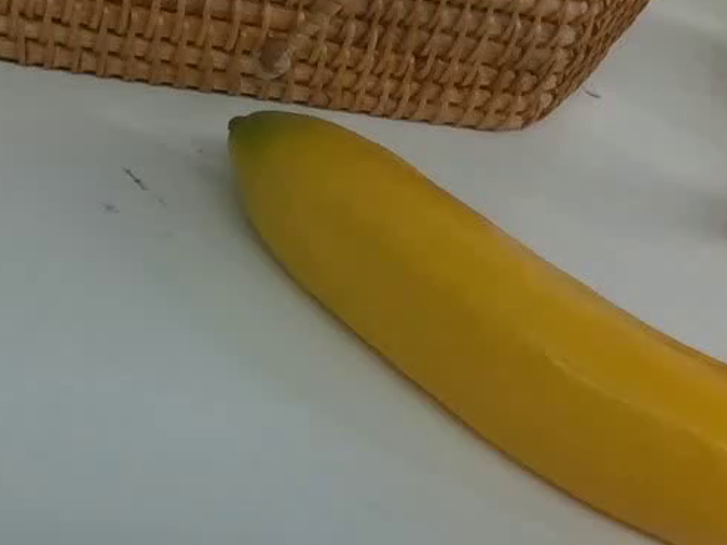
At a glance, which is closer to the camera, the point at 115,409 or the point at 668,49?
the point at 115,409

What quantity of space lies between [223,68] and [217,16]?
0.65 inches

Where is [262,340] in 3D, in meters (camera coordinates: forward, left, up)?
(0.291, 0.022, -0.015)

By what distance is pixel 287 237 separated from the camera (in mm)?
292

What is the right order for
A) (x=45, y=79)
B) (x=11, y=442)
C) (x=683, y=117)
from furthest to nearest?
(x=683, y=117) > (x=45, y=79) > (x=11, y=442)

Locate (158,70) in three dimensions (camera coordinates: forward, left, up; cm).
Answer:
(33.8, 5.2, 5.2)

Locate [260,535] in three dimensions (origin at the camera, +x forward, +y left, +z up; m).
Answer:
(0.251, 0.019, -0.050)

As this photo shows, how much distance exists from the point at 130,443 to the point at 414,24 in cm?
14.4

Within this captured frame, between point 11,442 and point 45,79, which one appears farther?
point 45,79

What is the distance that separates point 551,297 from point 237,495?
0.247ft

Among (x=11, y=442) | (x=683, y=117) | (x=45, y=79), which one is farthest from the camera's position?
(x=683, y=117)

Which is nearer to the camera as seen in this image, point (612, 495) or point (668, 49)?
point (612, 495)

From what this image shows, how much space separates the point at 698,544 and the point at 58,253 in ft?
0.482

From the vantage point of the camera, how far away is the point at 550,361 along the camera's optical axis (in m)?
0.266

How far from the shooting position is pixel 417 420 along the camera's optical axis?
29.3cm

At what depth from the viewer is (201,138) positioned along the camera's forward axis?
1.100ft

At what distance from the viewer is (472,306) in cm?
27.1

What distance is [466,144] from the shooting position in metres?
0.384

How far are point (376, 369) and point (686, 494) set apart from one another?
0.071 meters

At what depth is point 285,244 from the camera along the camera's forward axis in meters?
0.292

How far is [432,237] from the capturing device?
0.280 m

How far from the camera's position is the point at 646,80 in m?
0.469

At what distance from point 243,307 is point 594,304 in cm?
7.5
